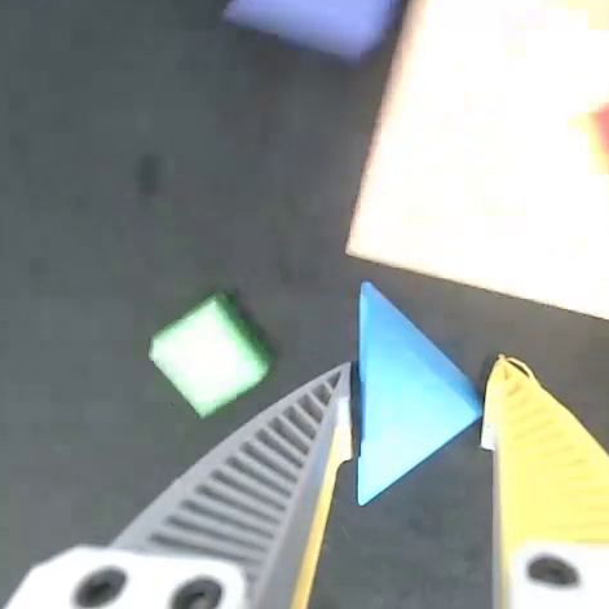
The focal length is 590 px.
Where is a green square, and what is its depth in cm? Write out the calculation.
Position in the image: (211, 354)
Edge pixels: (172, 383), (256, 323)
Size in the image = √((256 − 172)² + (383 − 323)²) = 103 px
Real size ≈ 4.3 cm
Depth = focal length × real size ÷ size in the image = 590 × 4.3 ÷ 103 = 24.6 cm
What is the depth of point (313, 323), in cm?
23.2
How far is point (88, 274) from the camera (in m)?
0.236
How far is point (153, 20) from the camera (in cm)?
19.3
